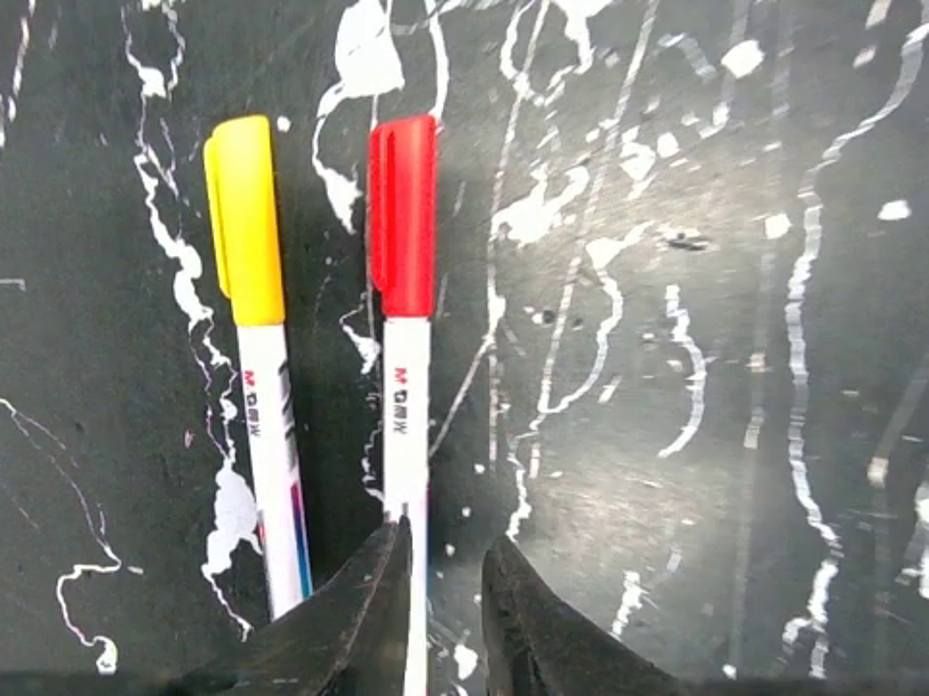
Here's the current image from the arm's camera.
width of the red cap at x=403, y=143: 0.5 inches
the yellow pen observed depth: 6.0 inches
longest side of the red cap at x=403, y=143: 1.5 inches
